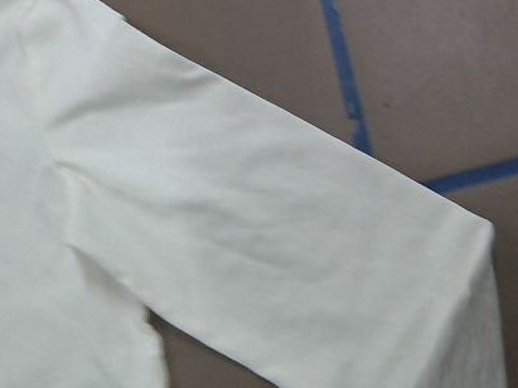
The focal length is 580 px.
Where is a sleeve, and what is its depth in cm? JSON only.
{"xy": [340, 280], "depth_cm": 33.7}
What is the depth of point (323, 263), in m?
0.342
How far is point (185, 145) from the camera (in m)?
0.382
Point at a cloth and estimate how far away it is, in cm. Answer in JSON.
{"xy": [107, 180], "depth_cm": 38.8}
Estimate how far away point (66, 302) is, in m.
0.370
